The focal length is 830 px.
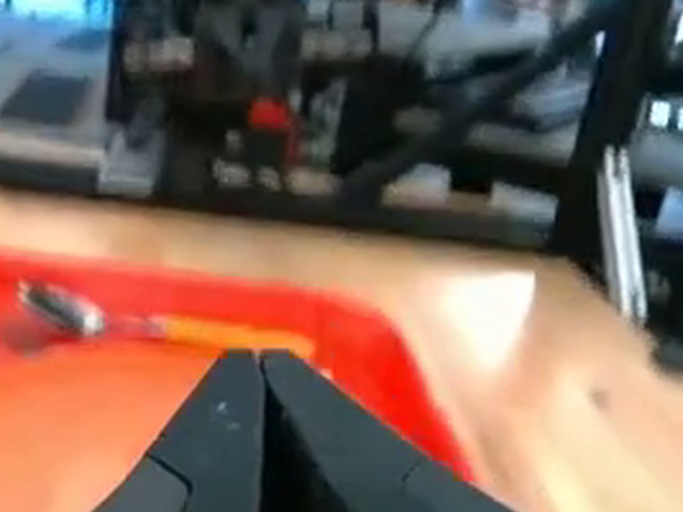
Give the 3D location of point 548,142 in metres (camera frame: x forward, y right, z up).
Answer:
(1.059, 0.240, 0.137)

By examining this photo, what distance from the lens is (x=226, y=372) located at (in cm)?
9.6

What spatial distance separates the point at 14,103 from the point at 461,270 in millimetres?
4328

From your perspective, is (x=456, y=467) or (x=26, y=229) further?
(x=26, y=229)

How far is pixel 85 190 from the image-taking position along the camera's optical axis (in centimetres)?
74.9

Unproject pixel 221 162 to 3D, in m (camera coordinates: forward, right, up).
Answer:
(0.800, -0.118, 0.091)

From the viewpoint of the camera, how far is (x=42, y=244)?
2.073 ft

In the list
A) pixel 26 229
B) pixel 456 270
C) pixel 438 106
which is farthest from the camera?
pixel 438 106

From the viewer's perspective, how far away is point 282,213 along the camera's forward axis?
0.794 meters

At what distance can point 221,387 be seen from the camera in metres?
0.091

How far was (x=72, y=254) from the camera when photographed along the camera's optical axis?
62.3 centimetres

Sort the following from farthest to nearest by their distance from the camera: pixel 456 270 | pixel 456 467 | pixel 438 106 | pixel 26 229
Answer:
pixel 438 106 → pixel 456 270 → pixel 26 229 → pixel 456 467

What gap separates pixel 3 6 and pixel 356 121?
4.952 meters

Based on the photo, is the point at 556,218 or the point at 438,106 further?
the point at 438,106

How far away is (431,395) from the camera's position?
0.488 m

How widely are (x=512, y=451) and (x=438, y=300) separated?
21.6 centimetres

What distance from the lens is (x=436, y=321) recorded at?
65.4 cm

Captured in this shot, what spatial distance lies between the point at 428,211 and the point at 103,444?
553 mm

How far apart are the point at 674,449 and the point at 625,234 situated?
1.001 ft

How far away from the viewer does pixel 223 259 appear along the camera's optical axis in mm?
683

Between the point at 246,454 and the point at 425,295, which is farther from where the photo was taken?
the point at 425,295

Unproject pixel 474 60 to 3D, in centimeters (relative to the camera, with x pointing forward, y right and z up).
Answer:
(117.2, 17.2, 26.4)

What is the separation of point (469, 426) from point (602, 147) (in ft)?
1.387
